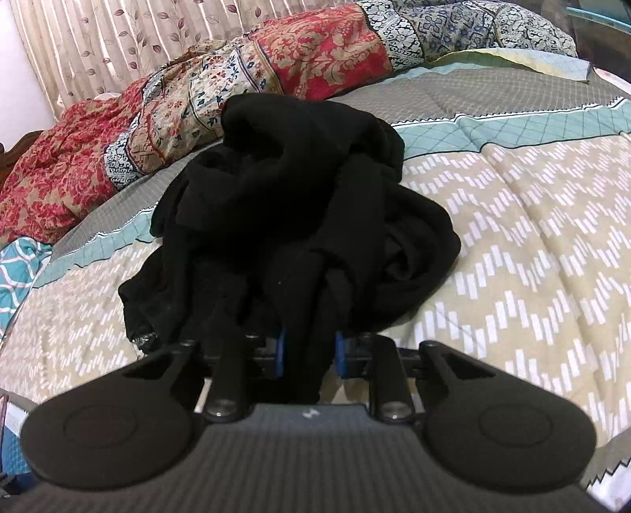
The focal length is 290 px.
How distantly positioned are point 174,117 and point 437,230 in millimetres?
608

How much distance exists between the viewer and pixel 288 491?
35 millimetres

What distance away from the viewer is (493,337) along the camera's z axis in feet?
0.452

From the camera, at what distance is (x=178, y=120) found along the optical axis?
54.6 centimetres

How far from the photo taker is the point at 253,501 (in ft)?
0.108

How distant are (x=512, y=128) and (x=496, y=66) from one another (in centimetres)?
31.1

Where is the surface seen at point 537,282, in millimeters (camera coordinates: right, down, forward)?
(143, 17, 146)

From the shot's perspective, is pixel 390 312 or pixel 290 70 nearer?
pixel 390 312

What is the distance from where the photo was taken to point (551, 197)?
0.185m

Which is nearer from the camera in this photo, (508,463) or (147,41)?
(508,463)

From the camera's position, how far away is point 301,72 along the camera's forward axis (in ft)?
1.624

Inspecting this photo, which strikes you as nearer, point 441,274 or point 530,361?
point 530,361

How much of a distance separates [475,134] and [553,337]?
26.1 cm

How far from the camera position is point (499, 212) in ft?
0.644

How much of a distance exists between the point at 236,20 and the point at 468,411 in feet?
4.232

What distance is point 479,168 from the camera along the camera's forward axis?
241 mm

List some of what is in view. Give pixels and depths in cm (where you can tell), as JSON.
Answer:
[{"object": "patterned bedspread", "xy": [531, 237], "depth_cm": 16.9}, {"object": "red floral quilt", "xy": [118, 130]}, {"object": "black pants", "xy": [299, 221]}, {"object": "curtain", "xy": [130, 36], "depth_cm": 80.9}]

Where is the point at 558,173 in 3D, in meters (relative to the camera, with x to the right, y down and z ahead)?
(0.237, -0.078, 0.199)
